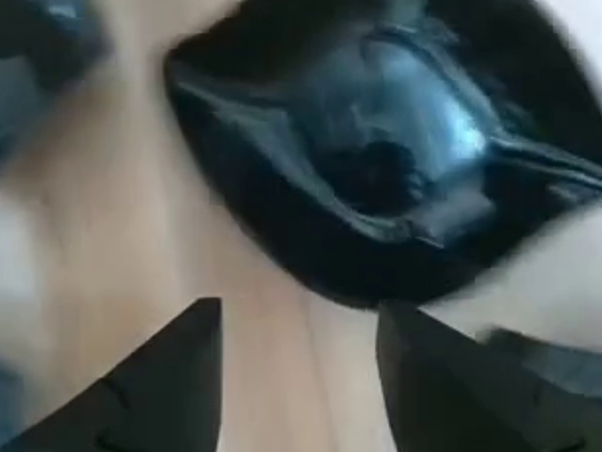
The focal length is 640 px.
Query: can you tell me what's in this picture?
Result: a blurry close-up of a glossy black dish-like object on a light wood-toned surface, with two dark gripper fingers at the bottom and parts of other dark items near the edges.
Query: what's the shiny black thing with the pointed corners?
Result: looks like a glossy black dish
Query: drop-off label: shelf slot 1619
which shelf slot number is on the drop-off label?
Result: the drop-off label says shelf slot 1619.
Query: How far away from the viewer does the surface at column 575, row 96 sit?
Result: about 5.8 inches
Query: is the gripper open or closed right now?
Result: it's open
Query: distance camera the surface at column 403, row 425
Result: about 3.8 inches
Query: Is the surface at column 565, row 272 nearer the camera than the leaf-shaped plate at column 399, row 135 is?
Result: nope
